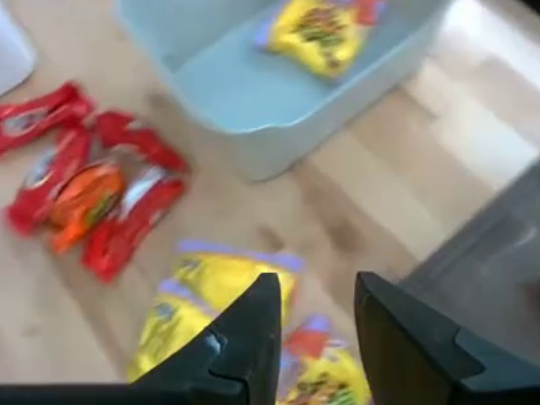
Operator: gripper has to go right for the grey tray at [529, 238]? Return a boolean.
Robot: true
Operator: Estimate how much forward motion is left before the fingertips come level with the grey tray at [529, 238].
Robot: 162 millimetres
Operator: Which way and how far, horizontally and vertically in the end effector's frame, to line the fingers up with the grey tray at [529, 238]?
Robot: 146 millimetres right and 53 millimetres down
